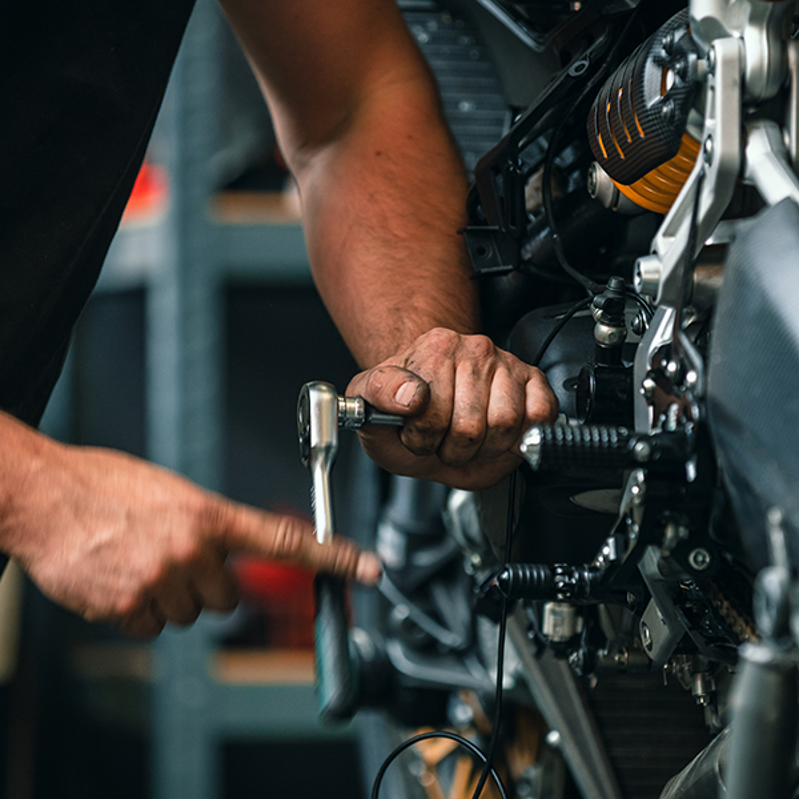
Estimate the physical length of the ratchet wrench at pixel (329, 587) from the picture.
19.0 cm
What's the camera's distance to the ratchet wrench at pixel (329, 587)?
78.6 cm
